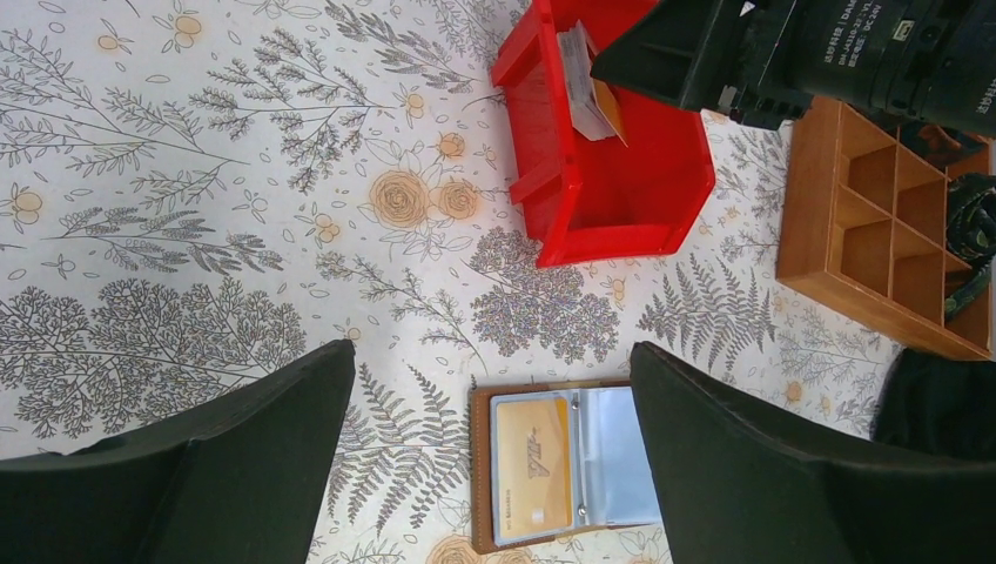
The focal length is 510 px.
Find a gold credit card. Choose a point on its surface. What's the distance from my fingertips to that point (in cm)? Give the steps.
Where the fingertips would meet: at (493, 351), depth ≈ 14.9 cm
Gold credit card: at (530, 422), depth ≈ 33.7 cm
Ahead = object depth - fingertip depth = 33.7 - 14.9 = 18.8 cm
Right of the fingertips ≈ 2.2 cm
Down from the fingertips ≈ 7.1 cm
Straight-line distance = √(ahead² + right² + down²) = √(18.8² + 2.2² + 7.1²) = 20.2 cm
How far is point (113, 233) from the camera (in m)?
0.266
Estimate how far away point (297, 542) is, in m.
0.109
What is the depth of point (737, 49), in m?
0.242
